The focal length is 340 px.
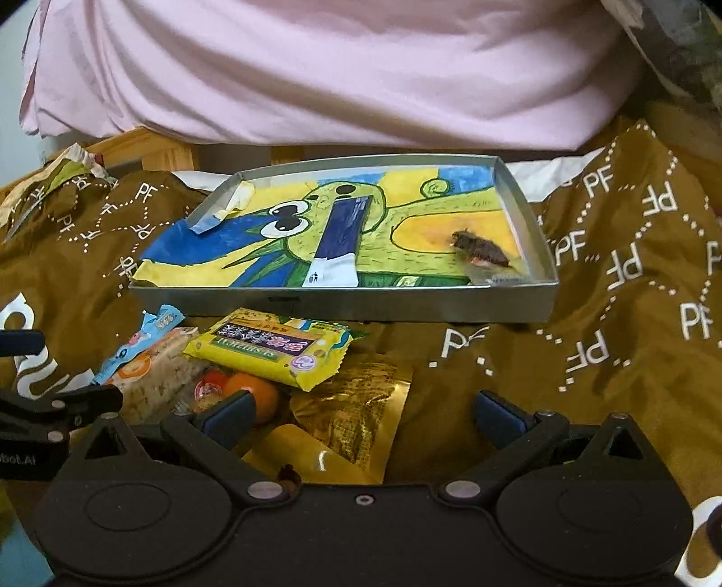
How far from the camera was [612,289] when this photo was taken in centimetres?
20.3

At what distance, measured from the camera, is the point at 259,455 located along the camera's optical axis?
0.426 ft

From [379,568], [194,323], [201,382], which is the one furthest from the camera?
[194,323]

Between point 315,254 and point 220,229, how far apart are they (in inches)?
6.35

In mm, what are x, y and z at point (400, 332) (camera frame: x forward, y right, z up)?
(226, 24, -14)

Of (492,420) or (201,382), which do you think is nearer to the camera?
(492,420)

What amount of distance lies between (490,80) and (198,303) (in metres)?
0.429

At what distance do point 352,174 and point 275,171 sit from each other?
0.108 m

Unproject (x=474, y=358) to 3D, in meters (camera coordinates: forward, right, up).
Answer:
(0.192, 0.064, -0.028)

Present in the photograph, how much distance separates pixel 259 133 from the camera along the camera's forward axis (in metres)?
0.409

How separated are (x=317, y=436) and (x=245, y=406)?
1.49 inches

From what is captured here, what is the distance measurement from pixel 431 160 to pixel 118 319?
0.395 metres

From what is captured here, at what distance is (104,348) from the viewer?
0.764 feet

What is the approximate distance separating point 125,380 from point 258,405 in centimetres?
9.1

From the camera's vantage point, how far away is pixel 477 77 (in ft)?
1.128

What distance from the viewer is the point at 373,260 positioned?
285 mm

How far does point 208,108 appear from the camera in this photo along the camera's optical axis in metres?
0.387

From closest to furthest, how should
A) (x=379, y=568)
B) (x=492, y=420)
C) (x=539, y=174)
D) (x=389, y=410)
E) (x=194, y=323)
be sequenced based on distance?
(x=379, y=568), (x=492, y=420), (x=389, y=410), (x=194, y=323), (x=539, y=174)

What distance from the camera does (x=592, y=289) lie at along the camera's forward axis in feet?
0.700

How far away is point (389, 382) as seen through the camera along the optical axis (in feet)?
0.550

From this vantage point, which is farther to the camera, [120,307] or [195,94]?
[195,94]

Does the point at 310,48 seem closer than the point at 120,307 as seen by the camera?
No

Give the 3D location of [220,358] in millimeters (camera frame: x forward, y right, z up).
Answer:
(184, -85, -27)
